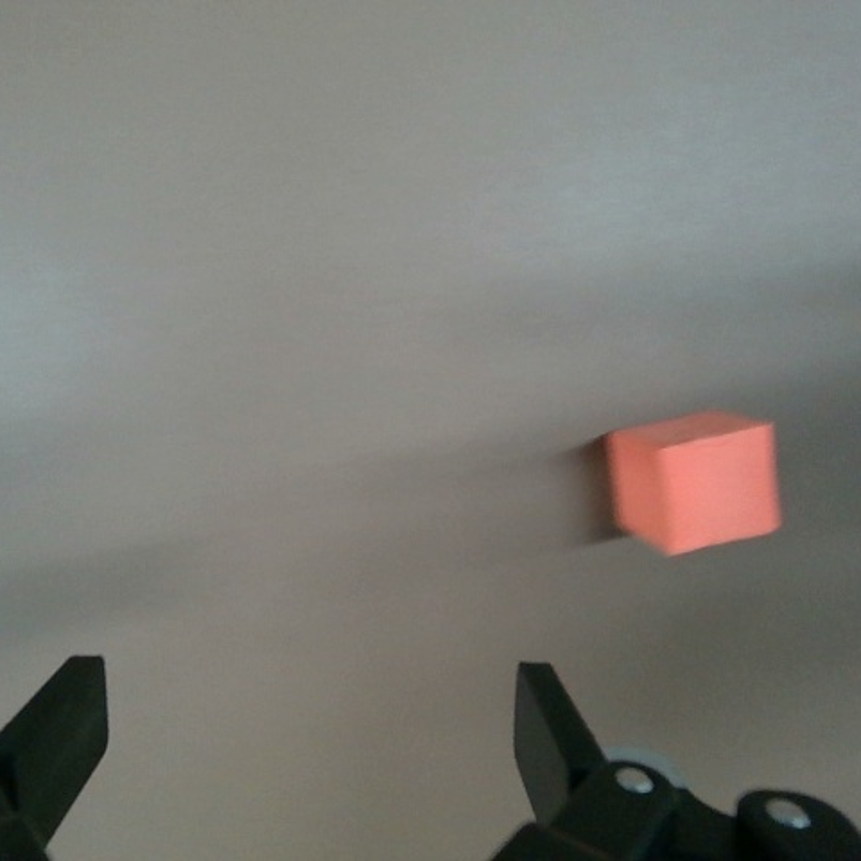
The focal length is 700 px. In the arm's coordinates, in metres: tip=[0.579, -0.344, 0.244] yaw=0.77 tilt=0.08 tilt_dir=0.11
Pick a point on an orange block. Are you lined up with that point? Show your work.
Orange block: at (693, 481)
Going straight down, the gripper lands at: (309, 485)
Gap right in the image ≈ 0.204 m
Gap up in the image ≈ 0.006 m
Image right, in the arm's axes = (cos(yaw), sin(yaw)) = (cos(0.77), sin(0.77)) = (0.718, 0.696)
Image up, in the arm's axes = (-sin(yaw), cos(yaw)) = (-0.696, 0.718)
Move = gap right × image right + gap up × image up = 0.204 × (0.718, 0.696) + 0.006 × (-0.696, 0.718) = (0.142, 0.146) m
Target = tip + move = (0.579, -0.344) + (0.142, 0.146) = (0.721, -0.198) m
Length of the move = √(0.142² + 0.146²) = 0.204 m
Lined up (within 0.02 m)? 0.204 ≥ 0.02, so no
